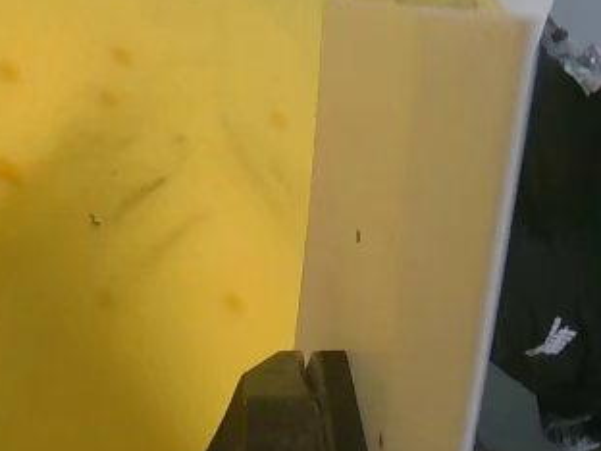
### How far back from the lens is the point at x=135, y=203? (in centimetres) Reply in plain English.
In this image, the depth of the point at x=135, y=203 is roughly 15.4 centimetres.

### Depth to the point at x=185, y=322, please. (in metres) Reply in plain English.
Measured from the camera, the point at x=185, y=322 is 0.148 metres away.

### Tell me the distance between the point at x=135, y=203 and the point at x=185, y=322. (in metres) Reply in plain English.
The real-world distance between the point at x=135, y=203 and the point at x=185, y=322 is approximately 0.026 metres.

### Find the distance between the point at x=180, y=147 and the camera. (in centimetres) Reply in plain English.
The point at x=180, y=147 appears at a camera distance of 17.3 centimetres.

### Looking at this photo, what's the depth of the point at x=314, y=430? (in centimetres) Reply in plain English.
Looking through the camera, the point at x=314, y=430 is about 7.1 centimetres away.

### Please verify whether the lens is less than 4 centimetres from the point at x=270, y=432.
No

